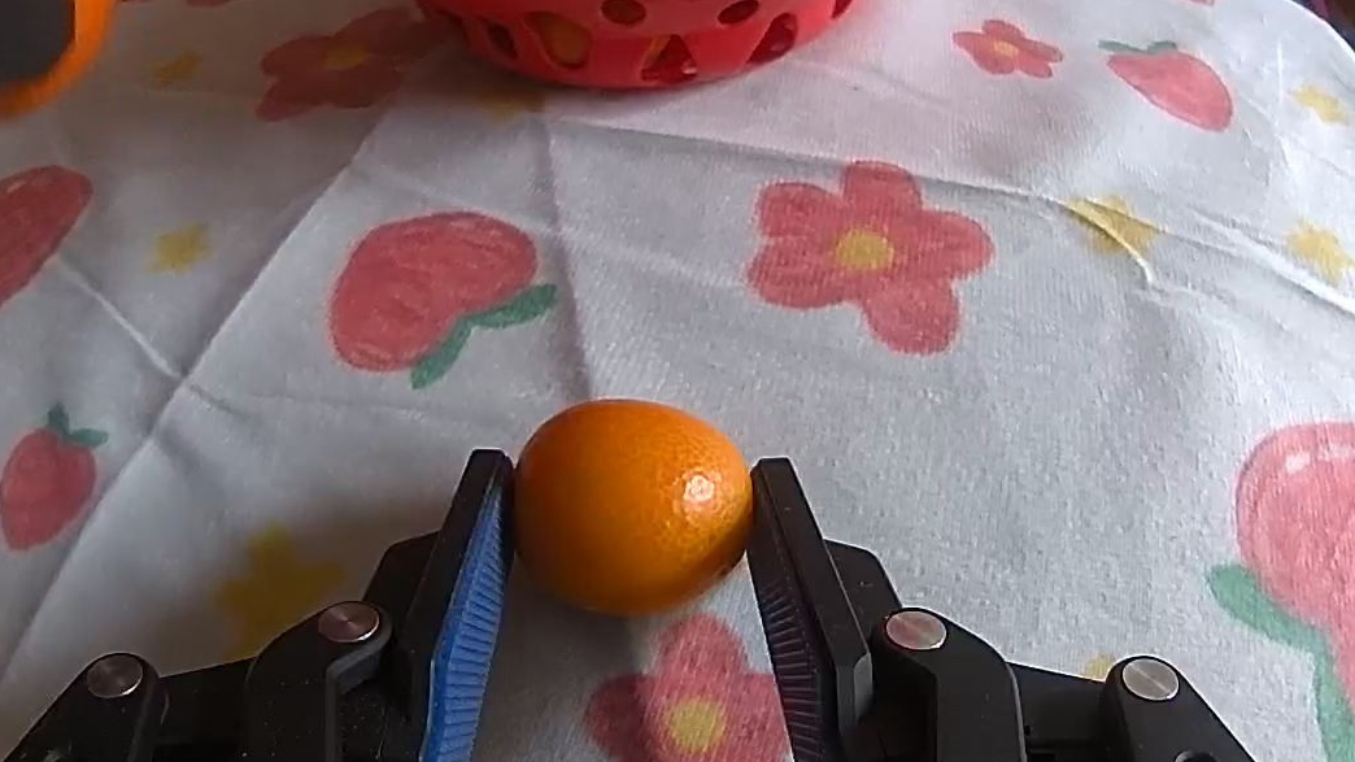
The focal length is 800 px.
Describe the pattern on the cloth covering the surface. It is white with red flowers, red fruit with green leaves, and small yellow flower or star shapes.
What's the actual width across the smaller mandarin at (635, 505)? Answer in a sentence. The physical width of the smaller mandarin at (635, 505) comes out to 33 millimetres.
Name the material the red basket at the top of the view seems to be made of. Plastic
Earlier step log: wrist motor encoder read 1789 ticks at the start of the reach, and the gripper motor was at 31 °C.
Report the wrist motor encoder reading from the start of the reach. The wrist motor encoder read 1789 ticks at the start of the reach.
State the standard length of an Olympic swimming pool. An Olympic swimming pool is 50 metres long.
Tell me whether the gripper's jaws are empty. No, they aren't.
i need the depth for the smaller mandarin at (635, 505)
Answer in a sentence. From where the picture was taken, the smaller mandarin at (635, 505) is about 103 millimetres away.
